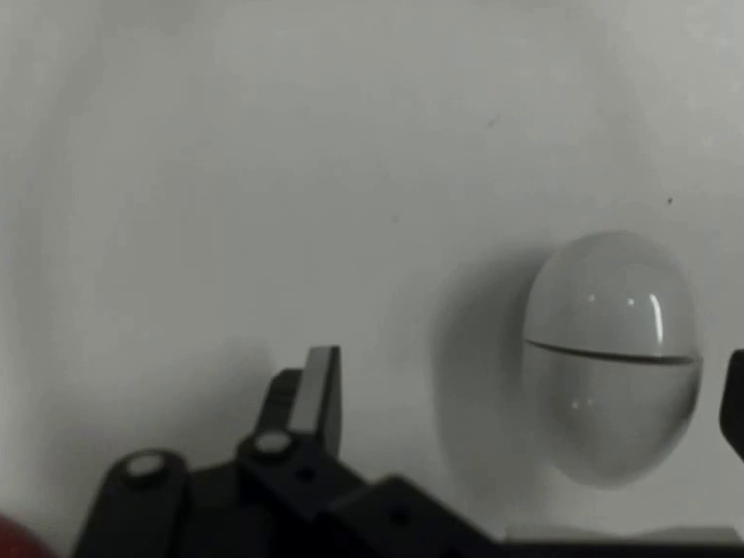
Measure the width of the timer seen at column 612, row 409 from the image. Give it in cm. 4.0 cm
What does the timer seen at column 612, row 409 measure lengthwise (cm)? 5.8 cm
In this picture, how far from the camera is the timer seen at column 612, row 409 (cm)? 15.6 cm
